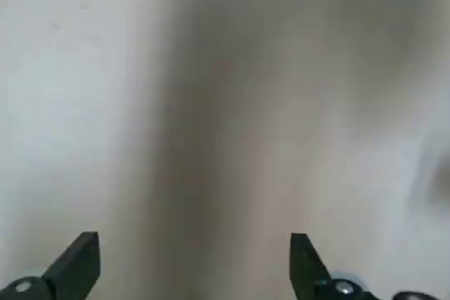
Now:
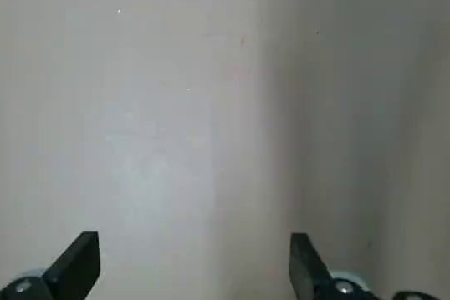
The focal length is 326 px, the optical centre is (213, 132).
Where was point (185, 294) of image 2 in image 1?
out of view
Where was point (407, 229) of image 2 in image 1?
[247, 281]
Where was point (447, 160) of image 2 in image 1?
[300, 212]
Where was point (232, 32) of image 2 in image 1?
[53, 14]
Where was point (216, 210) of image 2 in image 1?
[15, 240]
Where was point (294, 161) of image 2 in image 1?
[122, 192]
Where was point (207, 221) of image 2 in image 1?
[3, 253]
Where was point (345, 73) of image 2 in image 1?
[196, 94]
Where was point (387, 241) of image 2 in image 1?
[224, 293]
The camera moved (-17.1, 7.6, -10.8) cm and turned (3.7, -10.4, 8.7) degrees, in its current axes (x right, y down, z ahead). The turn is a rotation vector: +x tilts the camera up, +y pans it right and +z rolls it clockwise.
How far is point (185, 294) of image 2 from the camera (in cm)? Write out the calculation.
In image 1: out of view, so can't triangulate
Depth by eye ≈ 62.2 cm
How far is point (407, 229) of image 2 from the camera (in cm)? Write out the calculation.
In image 1: (247, 281)
Lens distortion: small
Corrected for the turn = (247, 281) rotated by (-3.7, 10.4, -8.7) degrees = (337, 302)
Disparity in y = 302 - 229 = 73 px
Pixels from centre = 302 - 132 = 170 px
Depth = (focal length · move down - pixels from centre · move ahead) / disparity = (326 · 7.6 - 170 · (-10.8)) / 73 = (2477.6 - (-1836)) / 73 = 4313.6 / 73 = 59.1 cm
